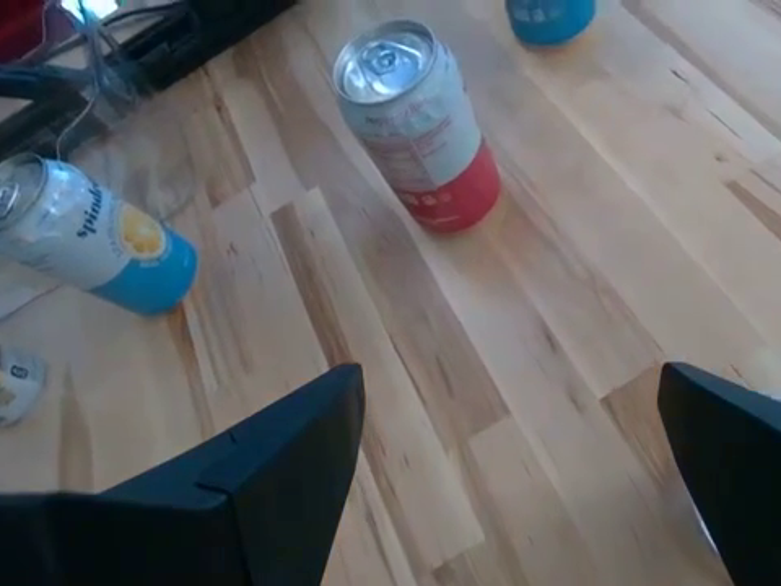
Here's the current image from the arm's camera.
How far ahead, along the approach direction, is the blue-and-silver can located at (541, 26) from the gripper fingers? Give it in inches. Close to 12.6 in.
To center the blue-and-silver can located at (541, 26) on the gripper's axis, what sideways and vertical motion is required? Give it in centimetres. Move the gripper 3.9 cm right and 10.2 cm up.
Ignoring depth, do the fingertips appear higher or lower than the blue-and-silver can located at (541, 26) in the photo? In the photo, the fingertips appear lower than the blue-and-silver can located at (541, 26).
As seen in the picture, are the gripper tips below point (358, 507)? No.
